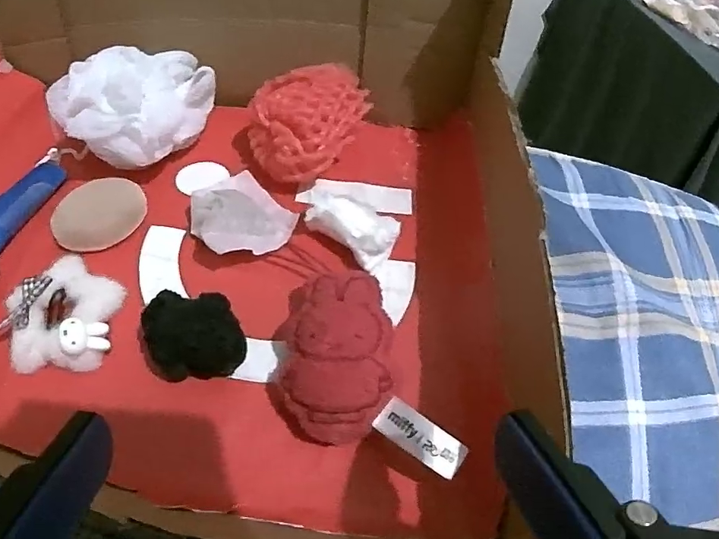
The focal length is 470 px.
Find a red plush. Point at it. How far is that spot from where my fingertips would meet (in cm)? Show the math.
Where the fingertips would meet: at (305, 410), depth ~ 12.9 cm
Red plush: at (335, 355), depth ~ 16.4 cm
Ahead = object depth - fingertip depth = 16.4 - 12.9 = 3.5 cm
Right of the fingertips ~ 1.1 cm
Down from the fingertips ~ -1.0 cm
Total distance = sqrt(ahead**2 + right**2 + down**2) = sqrt(3.5**2 + 1.1**2 + (-1.0)**2) = 3.8 cm
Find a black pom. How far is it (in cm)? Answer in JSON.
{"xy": [190, 336], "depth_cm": 17.1}
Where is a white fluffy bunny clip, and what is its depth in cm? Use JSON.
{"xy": [65, 321], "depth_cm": 17.9}
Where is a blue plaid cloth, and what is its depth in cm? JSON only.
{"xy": [680, 325], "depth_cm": 19.8}
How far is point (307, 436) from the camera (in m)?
0.174
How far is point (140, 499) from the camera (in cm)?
14.2
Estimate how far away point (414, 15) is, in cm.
23.2
